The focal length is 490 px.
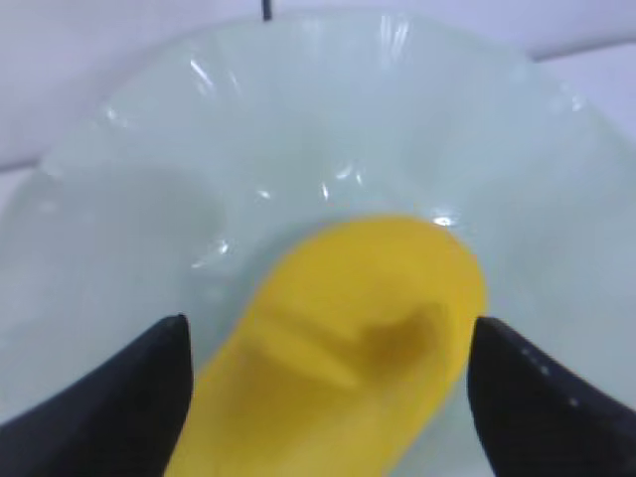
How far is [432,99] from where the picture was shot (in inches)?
6.92

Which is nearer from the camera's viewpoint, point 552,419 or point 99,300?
point 552,419

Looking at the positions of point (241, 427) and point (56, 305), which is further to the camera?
point (56, 305)

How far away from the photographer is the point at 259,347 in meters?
0.139

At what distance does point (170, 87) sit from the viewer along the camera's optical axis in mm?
160

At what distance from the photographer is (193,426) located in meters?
0.135

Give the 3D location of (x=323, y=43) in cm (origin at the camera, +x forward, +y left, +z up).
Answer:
(16.8, -0.2, 6.1)

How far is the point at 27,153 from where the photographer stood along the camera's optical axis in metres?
0.198

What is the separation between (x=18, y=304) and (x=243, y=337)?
70mm

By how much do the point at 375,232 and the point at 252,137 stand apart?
5.9cm

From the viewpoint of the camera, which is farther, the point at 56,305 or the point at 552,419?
the point at 56,305

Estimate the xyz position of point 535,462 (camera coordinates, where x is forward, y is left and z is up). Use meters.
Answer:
(0.087, -0.038, -0.043)

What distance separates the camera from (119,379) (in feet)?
0.286

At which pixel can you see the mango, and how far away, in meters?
(348, 338), 0.136 meters

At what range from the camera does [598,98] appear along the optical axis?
23.0 cm

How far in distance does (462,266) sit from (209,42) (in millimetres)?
113

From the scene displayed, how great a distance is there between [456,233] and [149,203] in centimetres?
11.4

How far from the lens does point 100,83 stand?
0.176 m
